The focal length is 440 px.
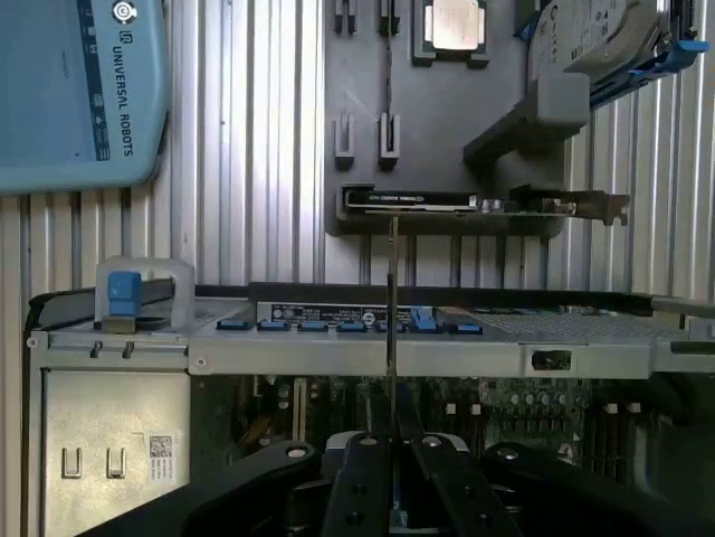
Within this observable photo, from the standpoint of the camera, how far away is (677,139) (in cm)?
39.9

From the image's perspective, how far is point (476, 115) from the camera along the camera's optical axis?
0.371 meters

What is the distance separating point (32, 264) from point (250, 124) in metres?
0.211

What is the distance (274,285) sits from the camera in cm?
35.8

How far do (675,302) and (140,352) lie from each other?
1.160 ft

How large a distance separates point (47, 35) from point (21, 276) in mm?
187

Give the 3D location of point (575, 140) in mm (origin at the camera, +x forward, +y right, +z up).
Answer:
(392, 197, 119)

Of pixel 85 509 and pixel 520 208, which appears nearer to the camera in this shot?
pixel 85 509

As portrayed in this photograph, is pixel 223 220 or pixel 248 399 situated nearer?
pixel 248 399

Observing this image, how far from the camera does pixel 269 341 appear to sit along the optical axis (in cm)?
20.4

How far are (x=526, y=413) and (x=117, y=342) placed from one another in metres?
0.317

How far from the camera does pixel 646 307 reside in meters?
0.342

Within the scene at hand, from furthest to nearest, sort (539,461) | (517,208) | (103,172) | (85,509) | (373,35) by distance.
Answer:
(373,35) > (103,172) > (517,208) > (85,509) > (539,461)

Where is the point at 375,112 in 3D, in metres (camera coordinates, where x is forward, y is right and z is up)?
(0.365, 0.016, 0.134)

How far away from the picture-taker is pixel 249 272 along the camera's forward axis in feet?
1.218

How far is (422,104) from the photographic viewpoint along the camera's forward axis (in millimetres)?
368

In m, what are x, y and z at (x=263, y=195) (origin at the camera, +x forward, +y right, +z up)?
(0.371, -0.079, 0.066)

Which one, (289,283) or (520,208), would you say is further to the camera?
(289,283)

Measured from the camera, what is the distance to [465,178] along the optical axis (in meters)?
0.371

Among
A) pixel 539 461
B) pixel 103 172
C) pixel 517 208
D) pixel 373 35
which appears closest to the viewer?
pixel 539 461

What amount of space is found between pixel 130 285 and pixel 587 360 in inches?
8.80

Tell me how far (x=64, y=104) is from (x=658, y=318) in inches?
18.79

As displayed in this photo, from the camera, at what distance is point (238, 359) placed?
0.666 feet
